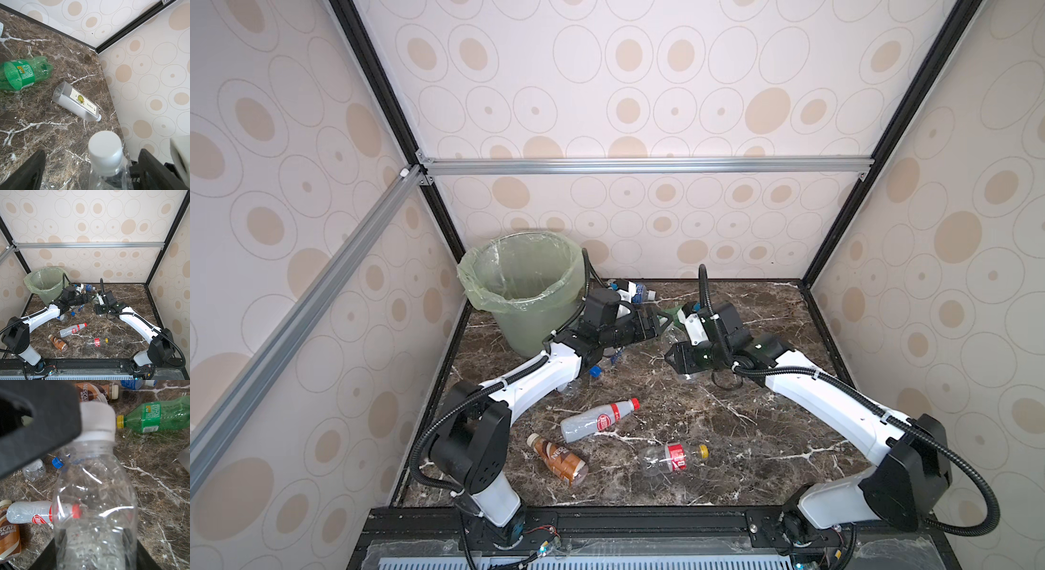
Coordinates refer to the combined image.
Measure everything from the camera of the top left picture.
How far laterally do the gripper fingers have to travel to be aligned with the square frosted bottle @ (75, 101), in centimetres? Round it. 4cm to the left
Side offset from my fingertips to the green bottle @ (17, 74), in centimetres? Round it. 15cm to the left
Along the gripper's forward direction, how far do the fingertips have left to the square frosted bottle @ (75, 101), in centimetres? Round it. 22cm
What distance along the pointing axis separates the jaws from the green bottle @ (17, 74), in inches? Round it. 6in
